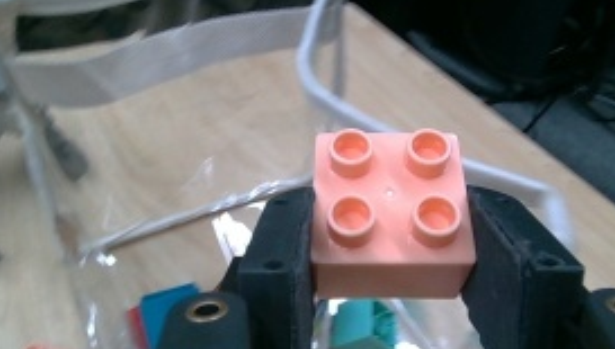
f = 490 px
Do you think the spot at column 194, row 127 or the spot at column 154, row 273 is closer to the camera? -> the spot at column 154, row 273
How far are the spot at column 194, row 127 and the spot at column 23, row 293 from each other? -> ~20.0cm
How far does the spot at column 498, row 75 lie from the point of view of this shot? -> ~166.3cm
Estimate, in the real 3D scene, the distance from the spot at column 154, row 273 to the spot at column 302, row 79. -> ~21.9cm
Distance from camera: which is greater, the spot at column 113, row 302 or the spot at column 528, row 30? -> the spot at column 528, row 30
